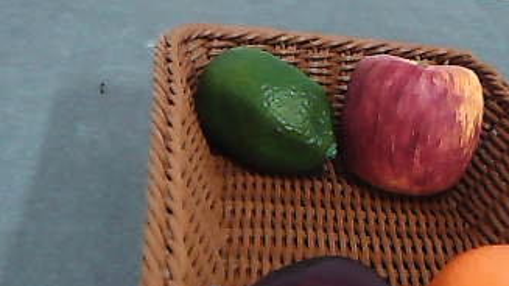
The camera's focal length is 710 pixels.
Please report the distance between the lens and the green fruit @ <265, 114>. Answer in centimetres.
The green fruit @ <265, 114> sits about 35.0 centimetres away.
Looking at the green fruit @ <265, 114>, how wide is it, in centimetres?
The green fruit @ <265, 114>: about 5.6 centimetres.
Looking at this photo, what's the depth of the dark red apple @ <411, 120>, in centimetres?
It's roughly 33.7 centimetres from the lens.
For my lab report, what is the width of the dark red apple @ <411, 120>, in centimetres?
Something like 6.7 centimetres.
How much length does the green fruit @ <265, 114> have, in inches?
Estimated 3.2 inches.
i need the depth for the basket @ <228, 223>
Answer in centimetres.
It's 33.7 centimetres away.
